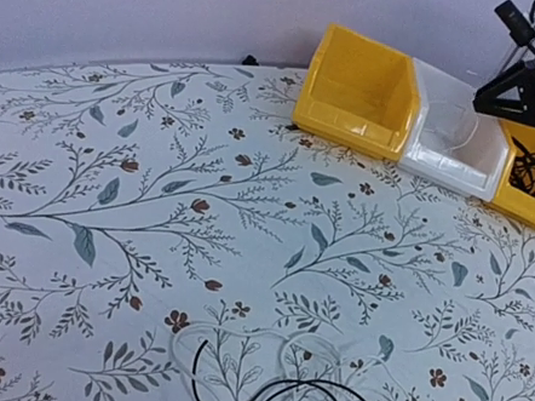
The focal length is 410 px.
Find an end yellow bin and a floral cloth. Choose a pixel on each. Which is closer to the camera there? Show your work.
End yellow bin: pixel (360, 98), depth ≈ 53.3 cm
Floral cloth: pixel (133, 204), depth ≈ 29.8 cm
Comparison: 29.8 < 53.3
Closer: floral cloth
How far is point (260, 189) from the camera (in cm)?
36.1
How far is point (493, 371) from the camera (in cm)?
32.5
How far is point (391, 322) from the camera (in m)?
0.321
